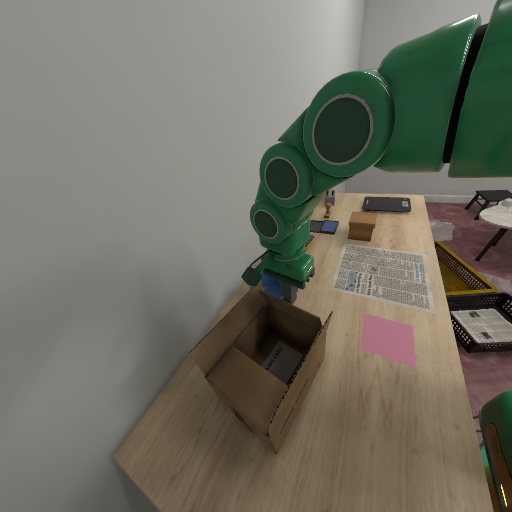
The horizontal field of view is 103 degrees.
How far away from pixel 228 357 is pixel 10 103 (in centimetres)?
51.3

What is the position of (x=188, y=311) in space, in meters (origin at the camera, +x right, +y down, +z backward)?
(-0.193, 0.159, -0.579)

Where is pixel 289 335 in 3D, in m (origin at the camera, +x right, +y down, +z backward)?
(0.094, 0.224, -0.570)

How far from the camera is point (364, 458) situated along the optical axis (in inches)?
14.98

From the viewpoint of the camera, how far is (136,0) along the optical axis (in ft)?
1.123

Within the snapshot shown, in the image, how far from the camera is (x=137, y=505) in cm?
53.4

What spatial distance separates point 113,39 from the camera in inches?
12.75

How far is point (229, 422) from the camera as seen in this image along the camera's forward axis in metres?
0.457

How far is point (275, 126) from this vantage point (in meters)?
0.846

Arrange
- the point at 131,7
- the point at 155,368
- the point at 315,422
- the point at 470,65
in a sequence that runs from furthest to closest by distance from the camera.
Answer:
the point at 155,368 → the point at 315,422 → the point at 131,7 → the point at 470,65

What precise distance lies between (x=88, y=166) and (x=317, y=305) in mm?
658

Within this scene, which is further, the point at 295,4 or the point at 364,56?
the point at 364,56

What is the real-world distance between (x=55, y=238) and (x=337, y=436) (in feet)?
2.029

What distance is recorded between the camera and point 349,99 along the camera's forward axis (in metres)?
0.158

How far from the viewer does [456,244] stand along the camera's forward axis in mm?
2054

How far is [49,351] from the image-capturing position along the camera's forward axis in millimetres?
320

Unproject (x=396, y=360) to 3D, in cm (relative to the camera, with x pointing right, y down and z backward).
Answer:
(34.8, 25.9, -50.2)

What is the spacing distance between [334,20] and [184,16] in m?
1.489

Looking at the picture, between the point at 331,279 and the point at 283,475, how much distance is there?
541 mm

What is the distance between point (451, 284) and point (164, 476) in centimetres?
223.0

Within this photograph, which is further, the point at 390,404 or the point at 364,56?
the point at 364,56

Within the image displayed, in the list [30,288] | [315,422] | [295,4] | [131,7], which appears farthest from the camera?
[295,4]

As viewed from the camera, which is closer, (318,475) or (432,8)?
(318,475)
